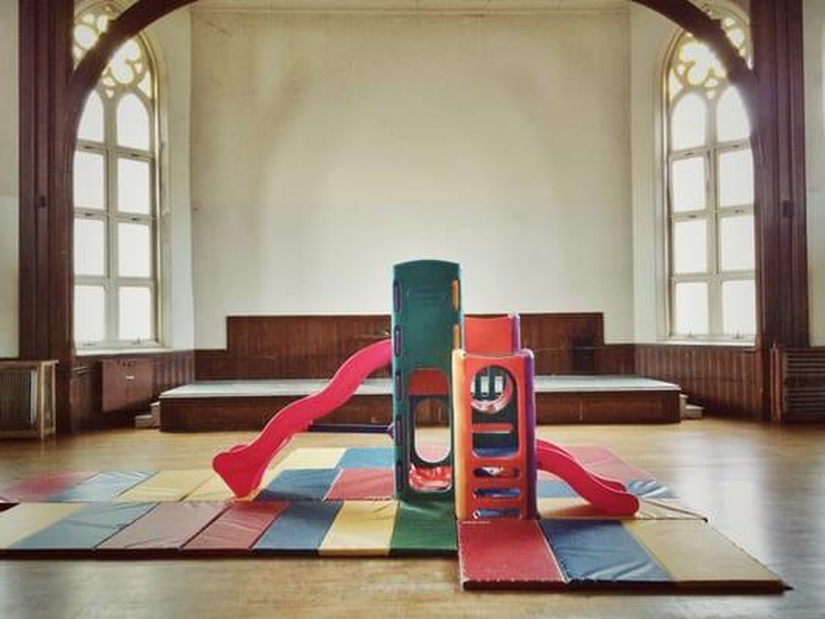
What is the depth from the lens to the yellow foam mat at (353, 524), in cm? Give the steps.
Opposite edges: (320, 553), (397, 504)
Physical span across the line of sight ≈ 46.1 cm
Apparent span = sqrt((397 - 320)^2 + (553 - 504)^2) = 91 px
Focal length ≈ 710 px
Depth = focal length * physical span / apparent span = 710 * 46.1 / 91 = 359.7 cm
